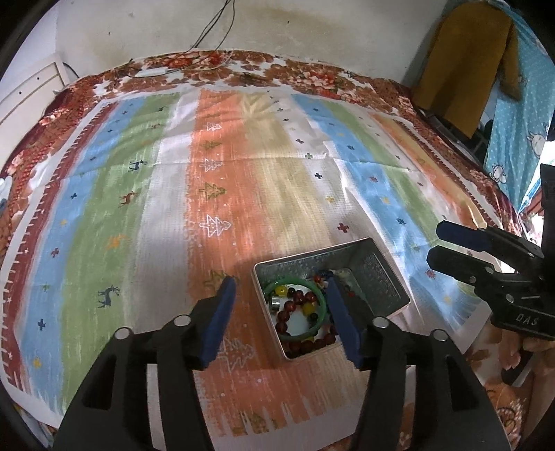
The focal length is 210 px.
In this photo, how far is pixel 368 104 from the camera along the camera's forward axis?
0.82 metres

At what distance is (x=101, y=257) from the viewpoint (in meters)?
0.20

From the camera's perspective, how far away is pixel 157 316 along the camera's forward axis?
0.18m

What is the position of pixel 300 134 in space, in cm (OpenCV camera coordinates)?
(4.4, -22.2, 46.6)

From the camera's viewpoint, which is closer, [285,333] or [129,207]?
[285,333]

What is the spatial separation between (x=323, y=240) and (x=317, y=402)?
0.21 meters

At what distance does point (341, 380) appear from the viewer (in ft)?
0.59

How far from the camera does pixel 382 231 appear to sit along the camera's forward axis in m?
0.34

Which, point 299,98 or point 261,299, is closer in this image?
point 261,299

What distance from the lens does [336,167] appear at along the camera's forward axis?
0.41m

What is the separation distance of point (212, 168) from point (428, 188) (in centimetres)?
54.8

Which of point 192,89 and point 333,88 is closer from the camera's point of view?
point 192,89

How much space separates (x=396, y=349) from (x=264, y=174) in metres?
0.34

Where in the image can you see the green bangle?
(321, 298)

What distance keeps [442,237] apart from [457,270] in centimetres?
6.8

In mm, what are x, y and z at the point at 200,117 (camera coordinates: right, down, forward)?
(-198, -274, 444)

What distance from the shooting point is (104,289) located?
0.587 ft

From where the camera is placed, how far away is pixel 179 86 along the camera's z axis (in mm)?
560
